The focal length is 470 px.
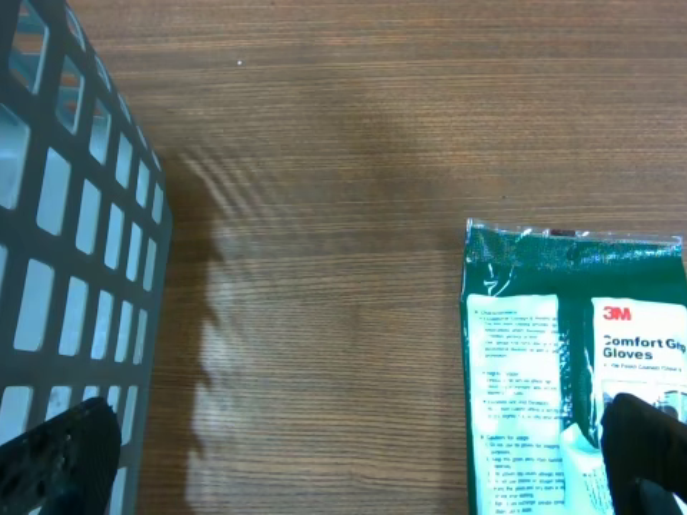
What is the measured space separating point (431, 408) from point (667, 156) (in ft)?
0.750

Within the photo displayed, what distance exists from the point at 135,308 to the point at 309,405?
0.354ft

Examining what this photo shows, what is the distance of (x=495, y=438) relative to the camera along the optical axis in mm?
242

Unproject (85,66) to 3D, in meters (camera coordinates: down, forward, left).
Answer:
(-0.070, 0.172, 0.094)

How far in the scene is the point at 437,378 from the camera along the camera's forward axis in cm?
26.7

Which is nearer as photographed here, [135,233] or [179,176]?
[135,233]

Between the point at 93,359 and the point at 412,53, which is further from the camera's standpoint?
the point at 412,53

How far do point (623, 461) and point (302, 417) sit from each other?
0.206 meters

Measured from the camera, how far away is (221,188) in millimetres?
306

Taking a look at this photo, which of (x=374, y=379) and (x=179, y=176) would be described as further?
(x=179, y=176)

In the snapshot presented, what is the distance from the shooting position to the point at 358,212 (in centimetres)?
29.7

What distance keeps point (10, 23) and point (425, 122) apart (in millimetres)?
235

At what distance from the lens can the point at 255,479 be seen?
0.257 meters

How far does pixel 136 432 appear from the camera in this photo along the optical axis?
248mm

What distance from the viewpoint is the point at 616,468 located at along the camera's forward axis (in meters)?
0.082

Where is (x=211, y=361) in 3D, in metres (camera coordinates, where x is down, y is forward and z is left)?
(0.061, 0.276, 0.077)

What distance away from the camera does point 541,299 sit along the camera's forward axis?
0.263m
